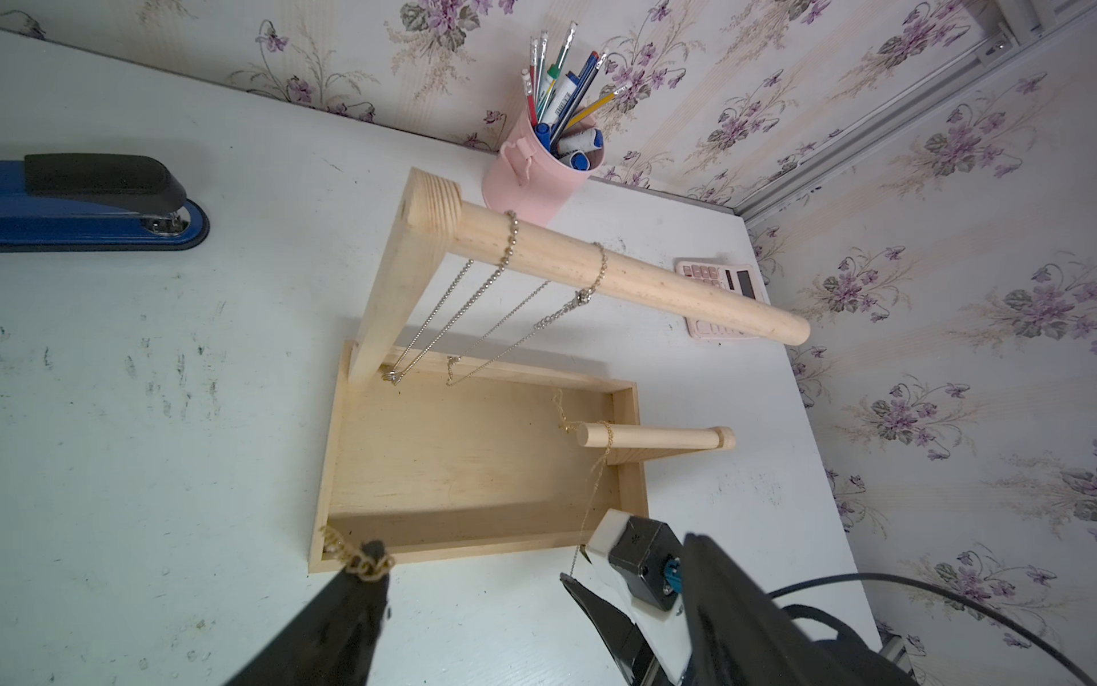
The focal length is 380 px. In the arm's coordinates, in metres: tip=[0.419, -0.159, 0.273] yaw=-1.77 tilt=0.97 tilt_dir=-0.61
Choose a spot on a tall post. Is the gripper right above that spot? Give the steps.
Tall post: at (392, 298)
Spot straight below the gripper: (376, 522)
Gap right in the picture ≈ -0.036 m (measured in the arm's xy plane; from this camera angle, the point appears right of the landing spot)
Gap up in the picture ≈ 0.086 m
Picture right, in the arm's axes = (cos(yaw), sin(yaw)) = (cos(-1.77), sin(-1.77)) = (-0.198, -0.980)
Picture up, in the arm's axes = (-sin(yaw), cos(yaw)) = (0.980, -0.198)
Move = gap right * picture right + gap up * picture up = -0.036 * (-0.198, -0.980) + 0.086 * (0.980, -0.198) = (0.091, 0.018) m
Target = tip + move = (0.419, -0.159) + (0.091, 0.018) = (0.510, -0.141) m
Distance to move = sqrt(0.091^2 + 0.018^2) = 0.093 m
Lined up (within 0.02 m)? 0.093 >= 0.02, so no
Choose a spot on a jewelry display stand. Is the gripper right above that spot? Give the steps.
Jewelry display stand: at (463, 458)
Spot straight below the gripper: (376, 522)
Gap right in the picture ≈ 0.068 m
Gap up in the picture ≈ 0.048 m
Picture right, in the arm's axes = (cos(yaw), sin(yaw)) = (cos(-1.77), sin(-1.77)) = (-0.198, -0.980)
Picture up, in the arm's axes = (-sin(yaw), cos(yaw)) = (0.980, -0.198)
Move = gap right * picture right + gap up * picture up = 0.068 * (-0.198, -0.980) + 0.048 * (0.980, -0.198) = (0.034, -0.076) m
Target = tip + move = (0.419, -0.159) + (0.034, -0.076) = (0.453, -0.235) m
Distance to move = sqrt(0.034^2 + (-0.076)^2) = 0.083 m
Lined up (within 0.02 m)? 0.083 >= 0.02, so no
